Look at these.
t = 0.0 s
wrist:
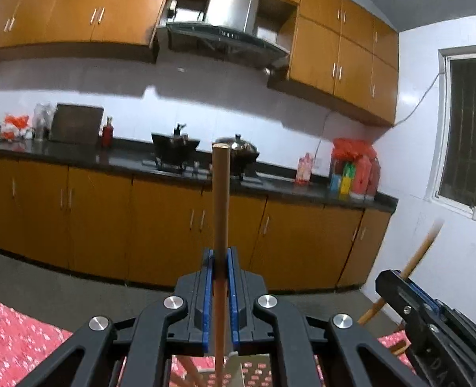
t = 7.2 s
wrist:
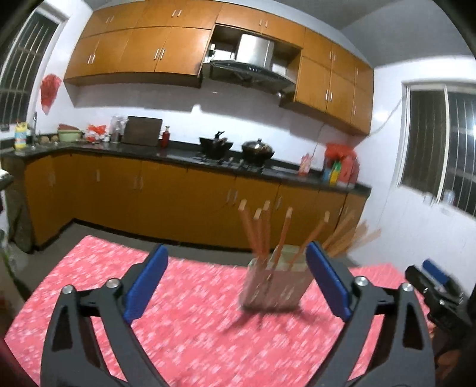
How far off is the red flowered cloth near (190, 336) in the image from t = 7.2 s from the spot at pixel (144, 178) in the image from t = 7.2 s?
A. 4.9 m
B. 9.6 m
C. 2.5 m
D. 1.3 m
D. 1.3 m
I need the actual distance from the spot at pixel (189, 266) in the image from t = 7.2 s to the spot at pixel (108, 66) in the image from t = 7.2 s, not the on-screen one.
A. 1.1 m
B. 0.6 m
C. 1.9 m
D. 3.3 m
C. 1.9 m
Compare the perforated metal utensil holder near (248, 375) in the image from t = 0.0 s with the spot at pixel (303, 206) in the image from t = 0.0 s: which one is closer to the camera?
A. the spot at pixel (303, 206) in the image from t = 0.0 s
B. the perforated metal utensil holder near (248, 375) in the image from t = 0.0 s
B. the perforated metal utensil holder near (248, 375) in the image from t = 0.0 s
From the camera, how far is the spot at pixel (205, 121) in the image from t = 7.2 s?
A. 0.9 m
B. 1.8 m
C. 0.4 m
B. 1.8 m
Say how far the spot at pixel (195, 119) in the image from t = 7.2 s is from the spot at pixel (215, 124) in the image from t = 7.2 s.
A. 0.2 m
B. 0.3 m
A. 0.2 m
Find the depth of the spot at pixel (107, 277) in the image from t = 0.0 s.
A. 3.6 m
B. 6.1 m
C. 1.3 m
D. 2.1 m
C. 1.3 m
